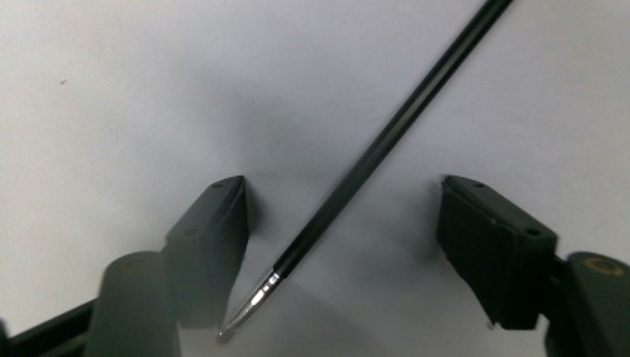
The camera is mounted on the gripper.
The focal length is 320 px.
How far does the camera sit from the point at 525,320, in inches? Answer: About 2.7 inches
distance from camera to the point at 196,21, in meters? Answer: About 0.095 meters
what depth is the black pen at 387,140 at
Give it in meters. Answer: About 0.100 meters
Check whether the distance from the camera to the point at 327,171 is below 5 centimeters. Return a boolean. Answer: False
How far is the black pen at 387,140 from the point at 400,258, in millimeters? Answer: About 40 millimeters
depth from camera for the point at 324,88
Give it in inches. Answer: About 3.8 inches
